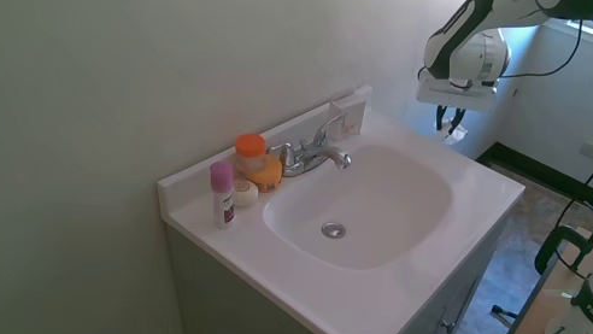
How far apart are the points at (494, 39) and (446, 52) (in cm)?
12.6
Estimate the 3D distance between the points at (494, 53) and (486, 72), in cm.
4.1
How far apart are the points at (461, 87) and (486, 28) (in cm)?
28.8
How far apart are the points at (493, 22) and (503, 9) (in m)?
0.03
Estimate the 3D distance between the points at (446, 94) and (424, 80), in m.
0.07
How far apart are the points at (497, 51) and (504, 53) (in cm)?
1.7
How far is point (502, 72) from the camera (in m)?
1.02
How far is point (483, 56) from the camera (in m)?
0.99
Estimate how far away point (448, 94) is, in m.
1.18
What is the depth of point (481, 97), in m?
1.18
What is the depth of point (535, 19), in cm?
82.2
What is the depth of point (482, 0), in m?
0.83
